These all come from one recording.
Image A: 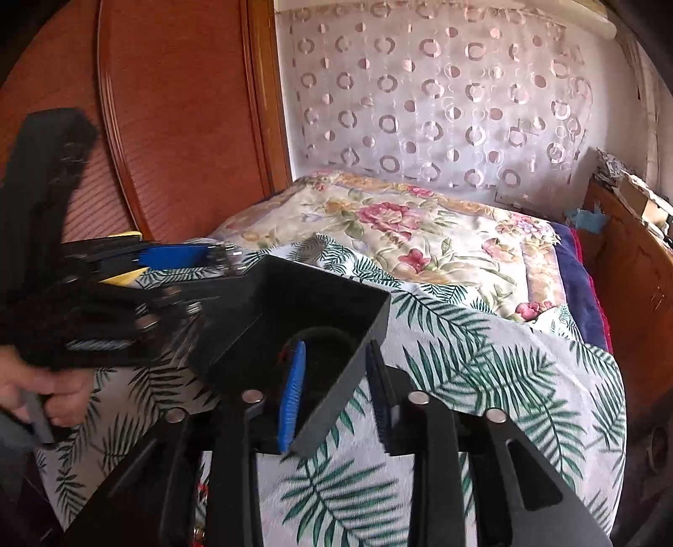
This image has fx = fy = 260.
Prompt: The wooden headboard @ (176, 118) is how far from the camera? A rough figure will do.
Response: 68cm

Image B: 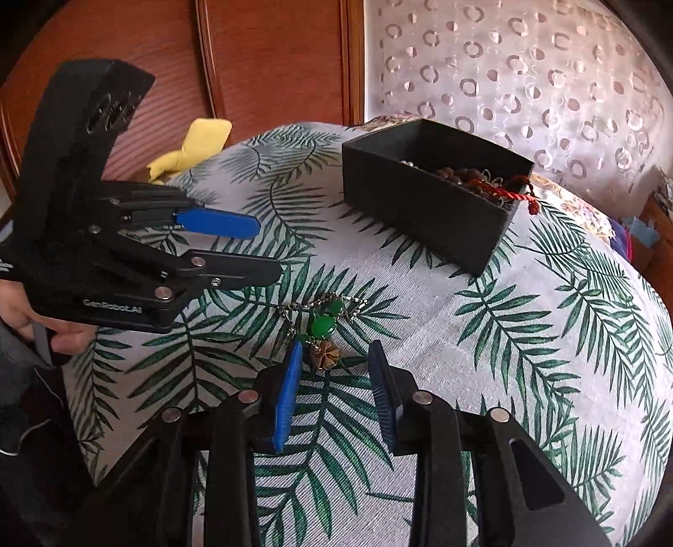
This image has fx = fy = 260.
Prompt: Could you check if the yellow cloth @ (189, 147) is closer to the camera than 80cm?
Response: yes

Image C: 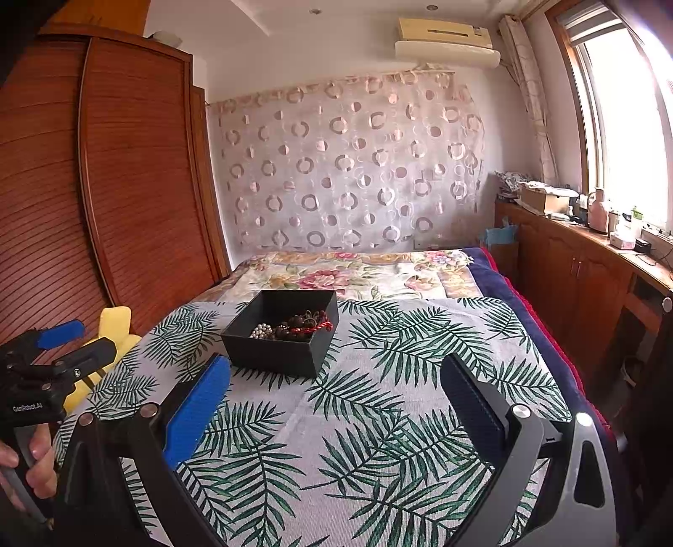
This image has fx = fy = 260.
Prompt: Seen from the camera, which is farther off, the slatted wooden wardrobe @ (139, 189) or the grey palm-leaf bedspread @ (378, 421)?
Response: the slatted wooden wardrobe

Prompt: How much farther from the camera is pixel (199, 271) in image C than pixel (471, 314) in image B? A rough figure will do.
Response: 114cm

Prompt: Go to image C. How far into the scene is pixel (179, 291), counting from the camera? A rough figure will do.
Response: 112cm

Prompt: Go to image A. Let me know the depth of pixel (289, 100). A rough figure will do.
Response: 176cm

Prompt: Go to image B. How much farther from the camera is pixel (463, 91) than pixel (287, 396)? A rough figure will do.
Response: 125cm

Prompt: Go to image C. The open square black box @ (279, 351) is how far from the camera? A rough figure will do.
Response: 29cm

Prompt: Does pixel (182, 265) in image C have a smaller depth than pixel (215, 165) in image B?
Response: no

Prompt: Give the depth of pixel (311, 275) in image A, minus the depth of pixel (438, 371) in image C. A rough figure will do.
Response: -6cm

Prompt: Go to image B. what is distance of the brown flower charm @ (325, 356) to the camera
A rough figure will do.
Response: 13cm

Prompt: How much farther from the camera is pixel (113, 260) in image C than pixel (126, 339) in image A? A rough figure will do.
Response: 64cm

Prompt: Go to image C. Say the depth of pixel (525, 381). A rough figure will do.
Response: 23cm

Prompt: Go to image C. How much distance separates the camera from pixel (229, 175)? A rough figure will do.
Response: 209cm

